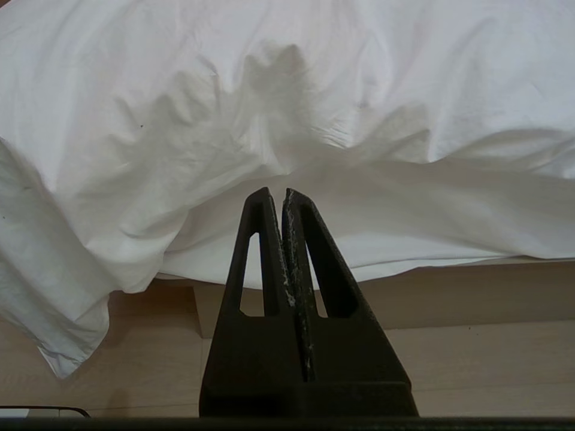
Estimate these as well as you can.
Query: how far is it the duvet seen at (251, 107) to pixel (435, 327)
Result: approx. 73.0 centimetres
